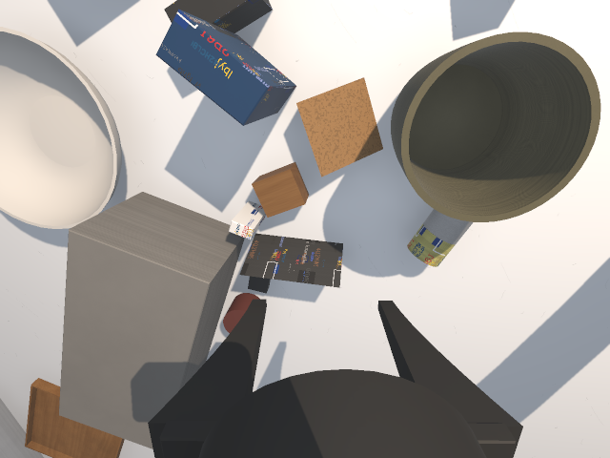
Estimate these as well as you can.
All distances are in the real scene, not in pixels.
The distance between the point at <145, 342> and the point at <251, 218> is 0.138 m.
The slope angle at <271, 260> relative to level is 73°.
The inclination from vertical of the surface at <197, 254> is 0°.
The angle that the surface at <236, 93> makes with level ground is 0°.
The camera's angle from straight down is 24°.
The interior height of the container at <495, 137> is 0.099 m.
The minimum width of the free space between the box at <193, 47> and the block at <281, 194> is 0.045 m.
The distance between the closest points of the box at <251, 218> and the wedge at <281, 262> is 0.018 m.
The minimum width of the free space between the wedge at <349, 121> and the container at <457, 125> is 0.010 m.
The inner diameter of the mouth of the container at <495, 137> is 0.091 m.
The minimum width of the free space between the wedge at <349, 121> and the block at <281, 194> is 0.023 m.
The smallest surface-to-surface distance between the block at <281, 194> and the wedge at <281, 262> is 0.031 m.
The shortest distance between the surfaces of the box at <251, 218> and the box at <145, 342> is 0.022 m.
